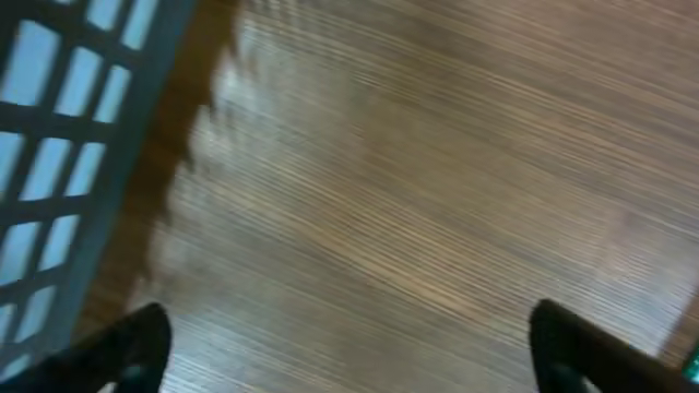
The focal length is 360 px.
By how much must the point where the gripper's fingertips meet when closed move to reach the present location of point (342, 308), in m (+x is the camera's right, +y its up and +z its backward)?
(-0.004, -0.033, -0.117)

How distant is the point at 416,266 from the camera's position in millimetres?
210

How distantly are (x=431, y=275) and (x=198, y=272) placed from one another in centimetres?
14.1

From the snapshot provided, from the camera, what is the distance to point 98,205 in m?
0.19

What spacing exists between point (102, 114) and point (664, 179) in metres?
0.30

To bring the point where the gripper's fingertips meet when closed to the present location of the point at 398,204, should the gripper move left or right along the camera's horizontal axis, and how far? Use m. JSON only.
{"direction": "right", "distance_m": 0.029}

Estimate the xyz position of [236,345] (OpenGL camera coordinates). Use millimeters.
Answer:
(-70, -91, -216)

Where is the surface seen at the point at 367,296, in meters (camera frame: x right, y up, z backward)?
(0.010, -0.059, -0.211)

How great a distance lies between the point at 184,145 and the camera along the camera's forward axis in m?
0.21

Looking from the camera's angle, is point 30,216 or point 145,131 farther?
point 145,131

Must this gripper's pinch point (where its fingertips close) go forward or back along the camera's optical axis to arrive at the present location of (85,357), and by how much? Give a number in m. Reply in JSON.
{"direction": "back", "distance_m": 0.029}

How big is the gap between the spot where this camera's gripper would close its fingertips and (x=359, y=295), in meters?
0.12

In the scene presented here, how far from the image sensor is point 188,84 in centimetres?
21.4

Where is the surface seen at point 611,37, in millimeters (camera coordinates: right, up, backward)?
(150, 92, -201)

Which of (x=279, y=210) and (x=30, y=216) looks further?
(x=279, y=210)

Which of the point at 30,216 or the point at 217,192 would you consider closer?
the point at 30,216

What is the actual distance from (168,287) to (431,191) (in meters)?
0.17

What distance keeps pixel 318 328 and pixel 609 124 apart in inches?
8.19

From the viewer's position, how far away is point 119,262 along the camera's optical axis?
0.22 metres

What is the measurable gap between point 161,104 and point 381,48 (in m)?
0.14

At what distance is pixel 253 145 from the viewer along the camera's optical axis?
21.3 cm

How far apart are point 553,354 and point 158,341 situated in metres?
0.10

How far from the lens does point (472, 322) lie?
209 millimetres

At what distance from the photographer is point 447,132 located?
0.21 metres

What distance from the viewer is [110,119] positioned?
0.546 feet
